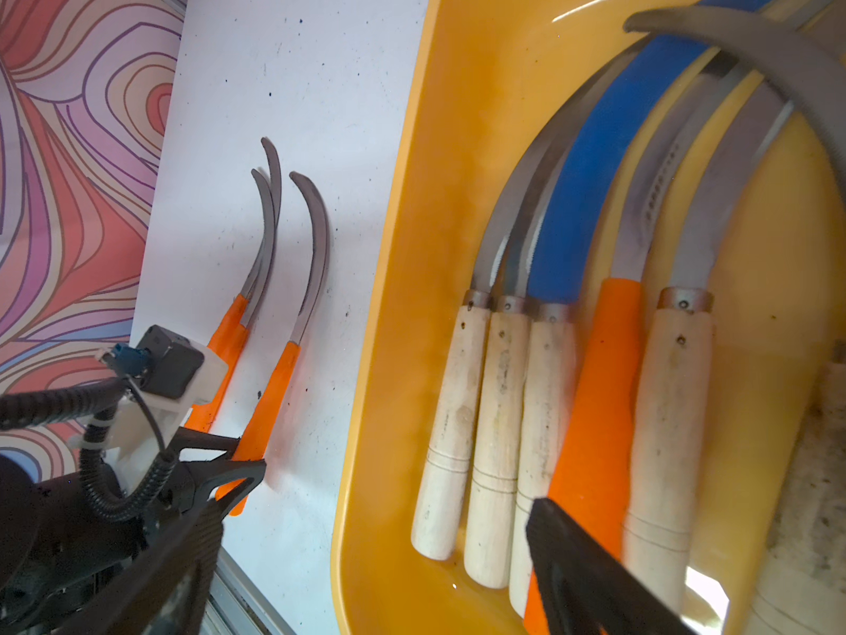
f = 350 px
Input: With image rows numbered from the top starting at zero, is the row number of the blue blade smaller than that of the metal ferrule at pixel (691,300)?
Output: yes
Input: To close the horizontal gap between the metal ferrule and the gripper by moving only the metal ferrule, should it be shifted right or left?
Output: left
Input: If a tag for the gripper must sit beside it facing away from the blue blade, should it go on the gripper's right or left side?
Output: left
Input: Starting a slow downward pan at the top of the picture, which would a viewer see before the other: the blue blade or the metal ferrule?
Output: the blue blade
